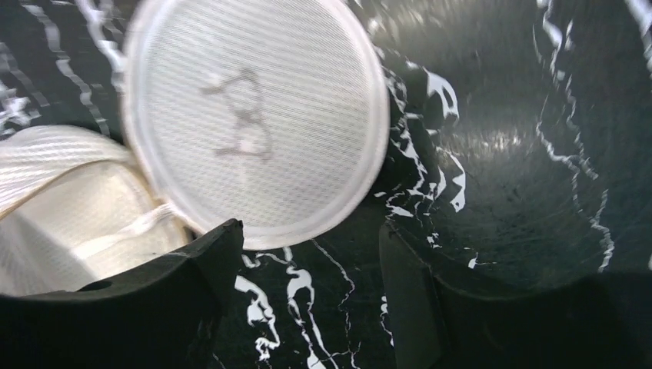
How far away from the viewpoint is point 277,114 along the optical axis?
19.6 centimetres

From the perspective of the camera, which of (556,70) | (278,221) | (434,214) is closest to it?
(556,70)

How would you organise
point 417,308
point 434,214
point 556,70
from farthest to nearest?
point 434,214, point 556,70, point 417,308

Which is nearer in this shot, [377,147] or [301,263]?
[377,147]

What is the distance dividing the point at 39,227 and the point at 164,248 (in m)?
0.082

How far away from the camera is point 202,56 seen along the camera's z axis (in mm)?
194

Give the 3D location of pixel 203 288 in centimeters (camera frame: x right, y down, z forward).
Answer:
(-3.6, 2.9, 9.6)

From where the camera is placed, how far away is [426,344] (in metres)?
0.079

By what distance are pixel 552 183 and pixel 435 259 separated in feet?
0.402

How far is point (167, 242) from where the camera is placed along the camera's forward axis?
0.710ft

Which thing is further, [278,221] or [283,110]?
[278,221]

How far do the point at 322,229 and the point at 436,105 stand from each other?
3.93 inches

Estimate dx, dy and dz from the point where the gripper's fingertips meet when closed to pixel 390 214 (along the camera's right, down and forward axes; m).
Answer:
(0.046, -0.002, 0.053)

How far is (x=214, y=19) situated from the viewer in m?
0.186

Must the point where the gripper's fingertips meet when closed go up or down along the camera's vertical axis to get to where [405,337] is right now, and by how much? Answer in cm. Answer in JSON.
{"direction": "down", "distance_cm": 2.7}

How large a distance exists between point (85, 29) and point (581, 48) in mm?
276

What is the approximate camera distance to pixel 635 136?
6.36 inches

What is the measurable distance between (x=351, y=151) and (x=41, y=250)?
0.704 feet

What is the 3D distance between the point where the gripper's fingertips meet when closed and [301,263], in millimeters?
85

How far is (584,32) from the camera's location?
0.501 feet

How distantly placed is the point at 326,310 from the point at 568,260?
0.153 metres

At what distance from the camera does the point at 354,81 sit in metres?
0.181

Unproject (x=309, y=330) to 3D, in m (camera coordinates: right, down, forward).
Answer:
(-0.013, 0.105, 0.244)

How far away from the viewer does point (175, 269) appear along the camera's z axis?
0.285 feet

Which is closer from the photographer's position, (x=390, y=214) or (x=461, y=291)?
(x=461, y=291)

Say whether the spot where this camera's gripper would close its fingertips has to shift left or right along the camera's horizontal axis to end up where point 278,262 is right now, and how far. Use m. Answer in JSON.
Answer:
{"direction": "left", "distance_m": 0.025}

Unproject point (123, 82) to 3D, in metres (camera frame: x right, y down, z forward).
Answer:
(-0.130, -0.067, 0.211)
